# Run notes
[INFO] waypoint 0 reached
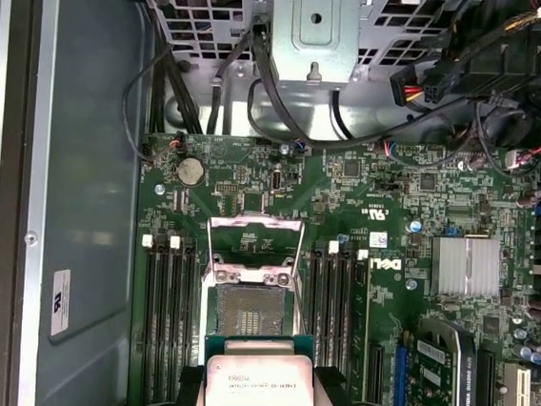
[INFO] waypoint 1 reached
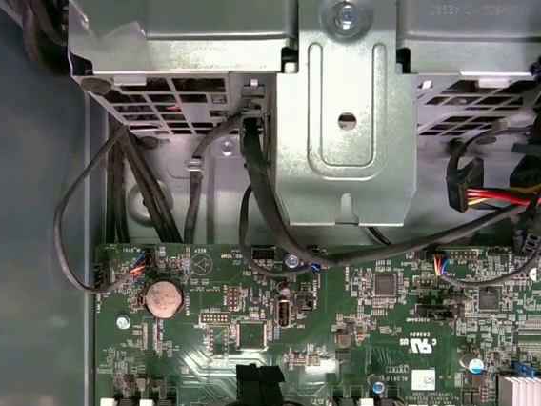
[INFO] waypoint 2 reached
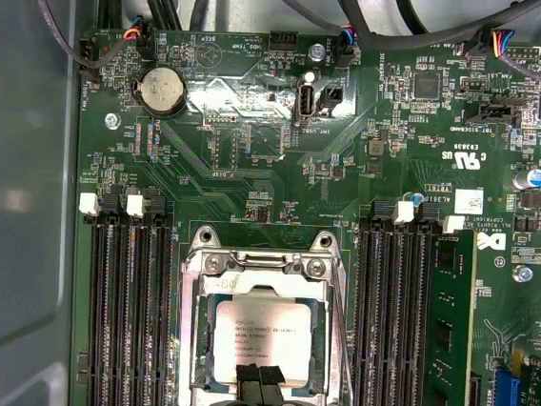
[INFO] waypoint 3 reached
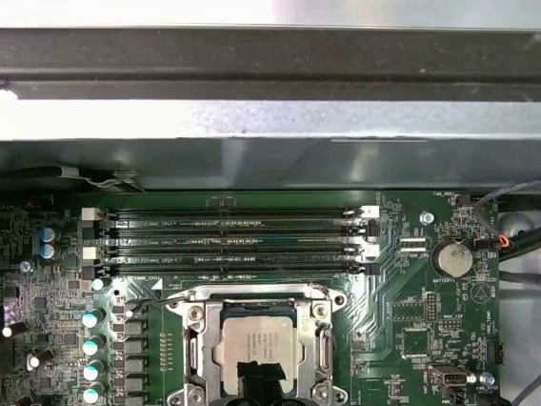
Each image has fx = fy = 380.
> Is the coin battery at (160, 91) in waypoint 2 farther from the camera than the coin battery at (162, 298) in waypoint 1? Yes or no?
no
